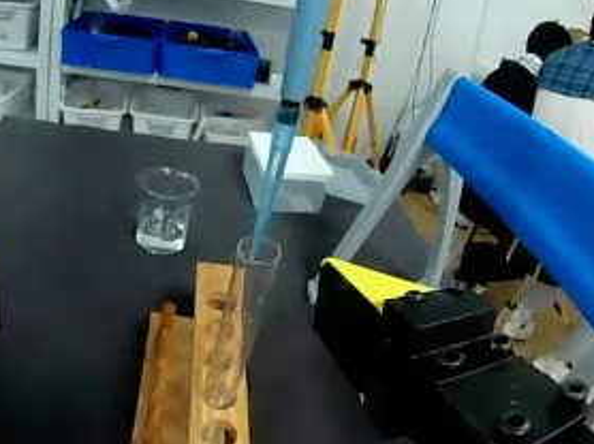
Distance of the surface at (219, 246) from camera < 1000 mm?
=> yes
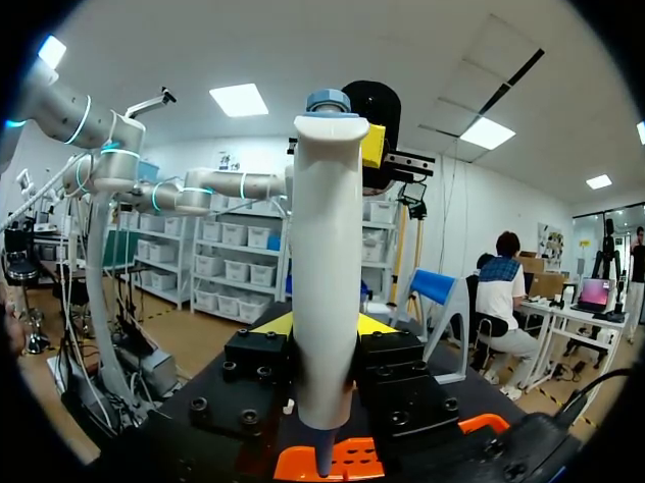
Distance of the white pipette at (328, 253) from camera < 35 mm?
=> no
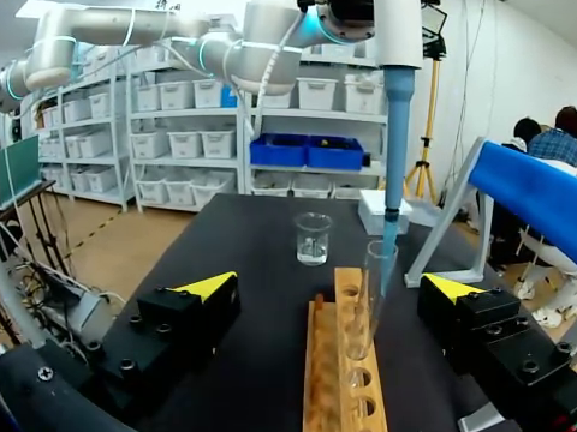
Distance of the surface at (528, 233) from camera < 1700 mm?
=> yes
